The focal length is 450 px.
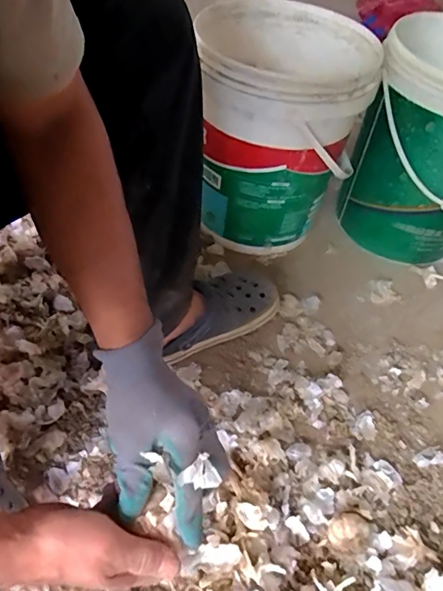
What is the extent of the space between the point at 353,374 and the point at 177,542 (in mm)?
440

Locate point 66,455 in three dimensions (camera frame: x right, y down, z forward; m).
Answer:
(-0.205, 0.211, 0.595)

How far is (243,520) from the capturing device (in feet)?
1.772

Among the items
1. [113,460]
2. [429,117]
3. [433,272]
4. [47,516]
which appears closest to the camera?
[47,516]

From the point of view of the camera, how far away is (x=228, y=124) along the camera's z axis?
65.3cm

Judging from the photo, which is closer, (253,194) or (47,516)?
(47,516)

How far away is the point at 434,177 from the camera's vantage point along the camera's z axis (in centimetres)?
73.2

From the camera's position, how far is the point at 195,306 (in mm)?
679

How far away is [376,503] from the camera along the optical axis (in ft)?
1.949

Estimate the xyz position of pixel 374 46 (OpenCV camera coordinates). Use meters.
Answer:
(0.232, -0.378, 0.690)

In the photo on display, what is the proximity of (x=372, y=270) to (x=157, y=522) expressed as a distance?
648mm

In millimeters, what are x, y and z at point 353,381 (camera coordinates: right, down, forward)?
(206, 134, 710)

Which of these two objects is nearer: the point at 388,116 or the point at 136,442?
the point at 136,442

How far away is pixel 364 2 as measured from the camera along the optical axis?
1586 mm

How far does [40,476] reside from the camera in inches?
23.20

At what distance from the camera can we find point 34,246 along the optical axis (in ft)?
2.651

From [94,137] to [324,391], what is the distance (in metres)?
0.488

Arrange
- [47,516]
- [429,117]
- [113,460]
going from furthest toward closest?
[429,117] > [113,460] > [47,516]

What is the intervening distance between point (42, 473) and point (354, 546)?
396 mm

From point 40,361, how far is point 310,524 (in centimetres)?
41.5

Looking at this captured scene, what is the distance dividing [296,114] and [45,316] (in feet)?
1.609

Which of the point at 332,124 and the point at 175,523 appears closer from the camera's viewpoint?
the point at 175,523

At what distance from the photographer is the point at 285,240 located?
33.78 inches
